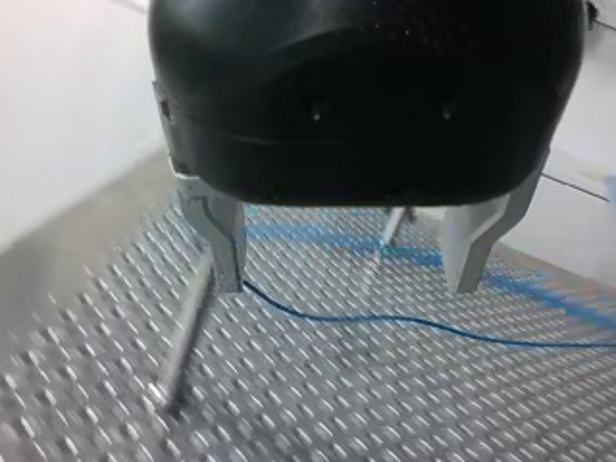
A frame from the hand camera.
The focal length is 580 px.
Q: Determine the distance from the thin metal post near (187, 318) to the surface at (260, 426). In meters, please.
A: About 0.075 meters
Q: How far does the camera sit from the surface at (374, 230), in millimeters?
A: About 628 millimeters
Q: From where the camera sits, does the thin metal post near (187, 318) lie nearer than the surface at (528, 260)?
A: Yes
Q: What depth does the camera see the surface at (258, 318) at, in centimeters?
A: About 39.3 centimeters
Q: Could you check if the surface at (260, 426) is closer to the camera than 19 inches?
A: Yes
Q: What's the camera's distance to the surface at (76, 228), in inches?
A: About 16.3 inches
